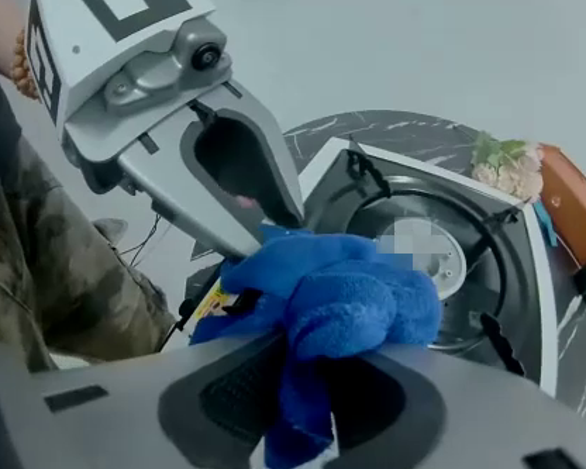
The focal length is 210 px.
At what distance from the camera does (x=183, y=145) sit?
102mm

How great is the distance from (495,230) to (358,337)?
0.169 metres

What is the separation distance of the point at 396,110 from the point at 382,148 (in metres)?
0.237

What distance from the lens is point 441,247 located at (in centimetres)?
14.5

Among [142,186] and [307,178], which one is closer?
[142,186]

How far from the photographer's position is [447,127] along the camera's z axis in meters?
0.428

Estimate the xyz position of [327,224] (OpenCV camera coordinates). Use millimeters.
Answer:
(27, -8, 166)

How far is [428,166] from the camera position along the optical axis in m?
0.202

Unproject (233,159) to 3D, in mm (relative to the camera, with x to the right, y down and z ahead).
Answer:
(-44, -54, 147)

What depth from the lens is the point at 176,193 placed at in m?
0.099

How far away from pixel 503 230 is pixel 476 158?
0.289m

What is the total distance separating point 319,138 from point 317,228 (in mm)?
301

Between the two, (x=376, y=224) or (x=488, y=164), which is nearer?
(x=376, y=224)

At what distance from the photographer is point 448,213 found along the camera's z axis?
0.525 ft

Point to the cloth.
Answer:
(330, 299)

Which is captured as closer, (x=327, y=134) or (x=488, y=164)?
(x=488, y=164)

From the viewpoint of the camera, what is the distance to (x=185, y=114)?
102 millimetres

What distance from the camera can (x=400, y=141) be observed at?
384mm
